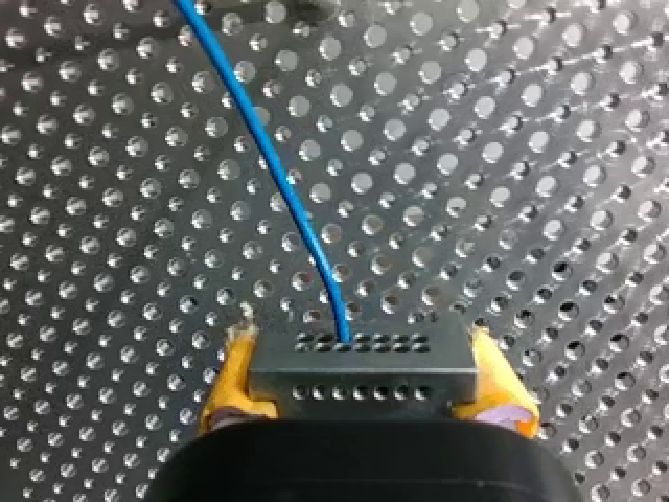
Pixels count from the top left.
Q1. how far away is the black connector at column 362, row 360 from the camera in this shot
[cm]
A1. Its depth is about 11.3 cm.

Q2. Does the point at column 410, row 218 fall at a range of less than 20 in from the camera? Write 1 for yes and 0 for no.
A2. 1

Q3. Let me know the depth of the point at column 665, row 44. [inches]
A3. Its depth is about 10.1 in.

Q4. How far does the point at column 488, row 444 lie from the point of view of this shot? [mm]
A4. Roughly 80 mm.

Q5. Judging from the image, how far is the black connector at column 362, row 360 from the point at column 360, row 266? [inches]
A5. That's roughly 7.4 in.

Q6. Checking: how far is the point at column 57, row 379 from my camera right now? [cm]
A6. Somewhere near 34.2 cm.

